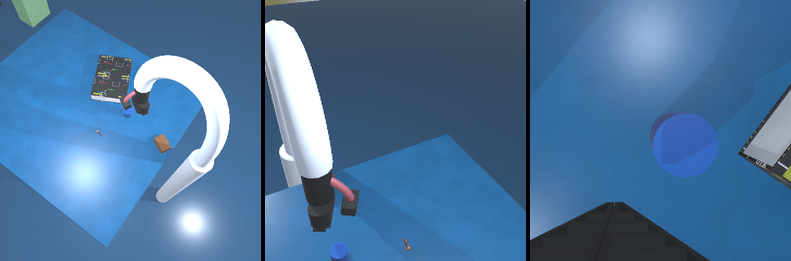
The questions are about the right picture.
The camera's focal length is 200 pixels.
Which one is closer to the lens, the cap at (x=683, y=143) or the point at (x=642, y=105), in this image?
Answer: the cap at (x=683, y=143)
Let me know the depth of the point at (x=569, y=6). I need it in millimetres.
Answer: around 120 mm
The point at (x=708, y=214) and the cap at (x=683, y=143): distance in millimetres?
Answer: around 73 mm
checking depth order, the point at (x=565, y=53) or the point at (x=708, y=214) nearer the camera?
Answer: the point at (x=565, y=53)
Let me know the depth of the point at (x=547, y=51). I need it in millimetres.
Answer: around 122 mm
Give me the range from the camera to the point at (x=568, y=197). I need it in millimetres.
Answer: around 137 mm
